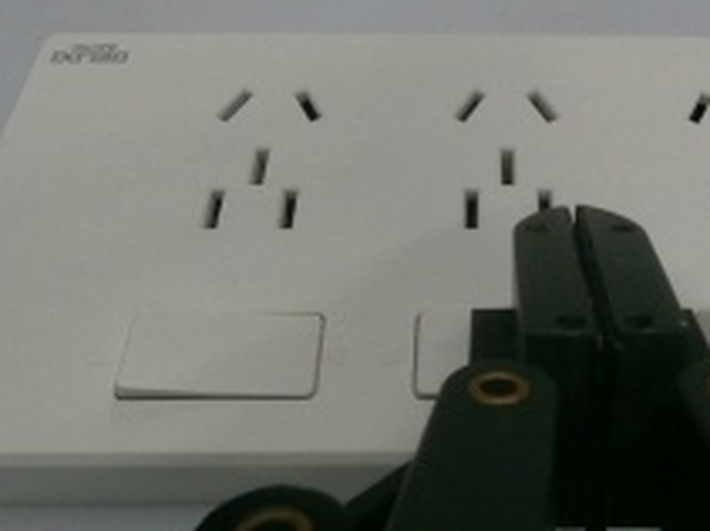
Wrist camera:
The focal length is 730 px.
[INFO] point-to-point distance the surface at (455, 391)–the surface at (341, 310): 4.6 centimetres
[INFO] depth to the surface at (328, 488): 10.9 centimetres
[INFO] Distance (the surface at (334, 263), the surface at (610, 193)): 4.9 centimetres
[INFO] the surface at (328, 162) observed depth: 13.3 centimetres
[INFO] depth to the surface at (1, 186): 14.0 centimetres
